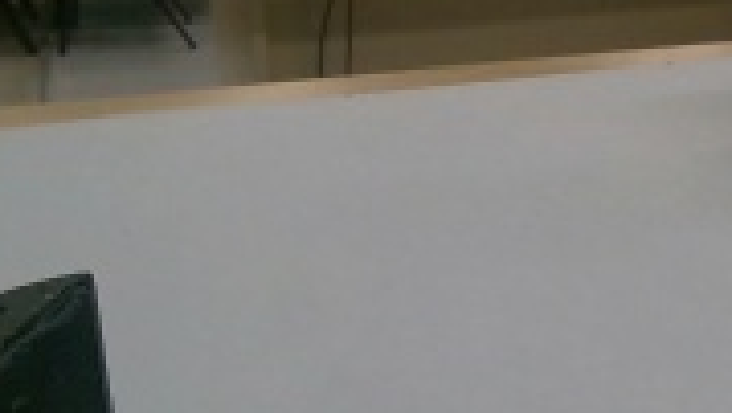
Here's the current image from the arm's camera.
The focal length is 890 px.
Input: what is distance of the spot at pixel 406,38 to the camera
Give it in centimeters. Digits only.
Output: 169.7
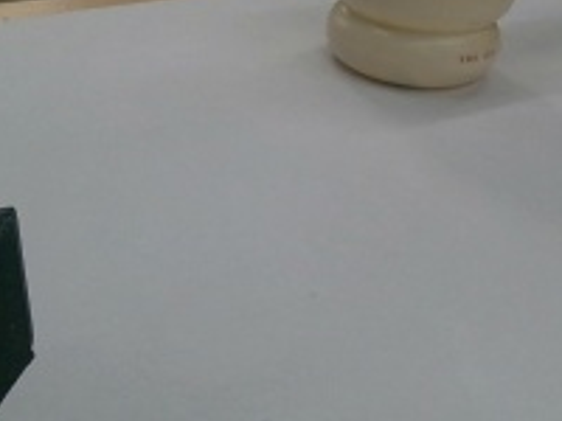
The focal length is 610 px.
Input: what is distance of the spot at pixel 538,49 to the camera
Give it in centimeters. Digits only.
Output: 42.6
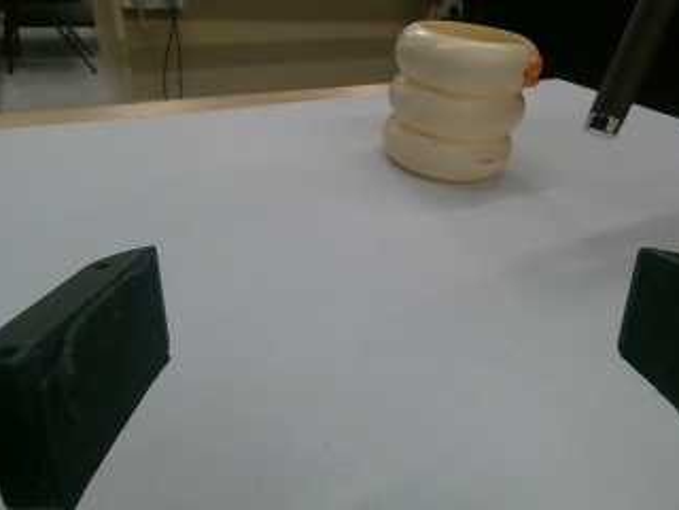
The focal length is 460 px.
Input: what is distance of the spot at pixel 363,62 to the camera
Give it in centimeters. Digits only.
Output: 176.6
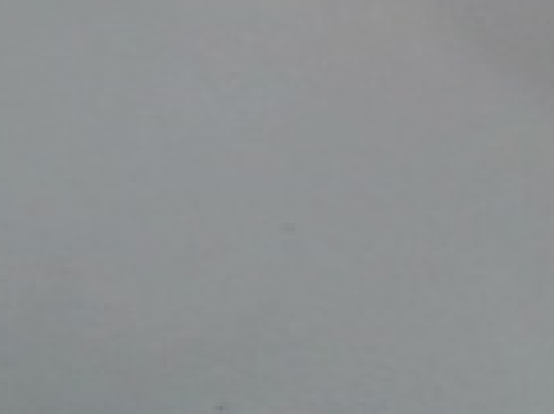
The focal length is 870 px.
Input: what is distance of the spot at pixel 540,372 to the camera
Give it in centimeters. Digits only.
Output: 18.5
